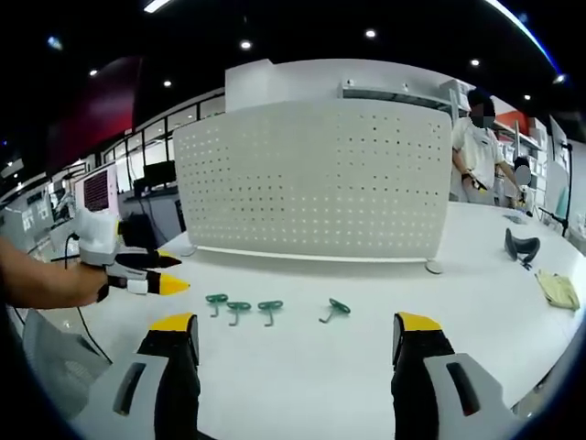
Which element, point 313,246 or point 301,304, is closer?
point 301,304

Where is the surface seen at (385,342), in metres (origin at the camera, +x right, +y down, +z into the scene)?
(0.134, 0.174, 0.231)

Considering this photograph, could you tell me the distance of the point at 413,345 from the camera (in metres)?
0.065

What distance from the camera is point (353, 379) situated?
183 mm

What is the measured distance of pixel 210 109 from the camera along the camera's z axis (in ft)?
10.036

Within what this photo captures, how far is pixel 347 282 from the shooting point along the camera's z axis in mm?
382

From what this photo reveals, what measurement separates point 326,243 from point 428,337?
38.9cm

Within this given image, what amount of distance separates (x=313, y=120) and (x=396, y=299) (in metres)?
0.392

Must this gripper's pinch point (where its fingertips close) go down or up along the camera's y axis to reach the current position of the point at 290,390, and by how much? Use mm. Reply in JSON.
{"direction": "down", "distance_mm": 148}

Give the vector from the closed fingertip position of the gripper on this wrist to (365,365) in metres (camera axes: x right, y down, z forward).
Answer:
(0.083, 0.132, 0.073)

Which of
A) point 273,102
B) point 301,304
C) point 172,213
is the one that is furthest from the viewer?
point 273,102

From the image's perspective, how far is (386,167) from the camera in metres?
0.361

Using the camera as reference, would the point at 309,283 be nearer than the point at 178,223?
Yes

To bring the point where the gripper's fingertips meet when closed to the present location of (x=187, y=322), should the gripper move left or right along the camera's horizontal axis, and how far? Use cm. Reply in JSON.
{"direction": "left", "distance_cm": 7.0}

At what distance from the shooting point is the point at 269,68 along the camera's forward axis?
2.092 m

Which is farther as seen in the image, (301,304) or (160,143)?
(160,143)

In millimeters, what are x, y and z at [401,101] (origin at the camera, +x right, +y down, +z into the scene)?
(1400, -1665, 1888)

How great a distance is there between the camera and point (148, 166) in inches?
80.39

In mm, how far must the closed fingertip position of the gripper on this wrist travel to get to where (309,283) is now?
268

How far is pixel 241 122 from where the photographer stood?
1.267 ft

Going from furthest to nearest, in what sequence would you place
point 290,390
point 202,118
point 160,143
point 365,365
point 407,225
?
point 160,143
point 202,118
point 407,225
point 365,365
point 290,390

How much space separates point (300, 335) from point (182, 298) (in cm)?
25.9

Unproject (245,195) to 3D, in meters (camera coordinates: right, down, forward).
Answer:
(-0.121, -0.075, 0.453)

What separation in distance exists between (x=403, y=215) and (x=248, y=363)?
16.34 inches

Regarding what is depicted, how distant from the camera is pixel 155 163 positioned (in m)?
2.126

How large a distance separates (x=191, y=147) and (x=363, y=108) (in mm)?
432

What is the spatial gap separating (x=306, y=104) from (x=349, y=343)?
44.2 cm
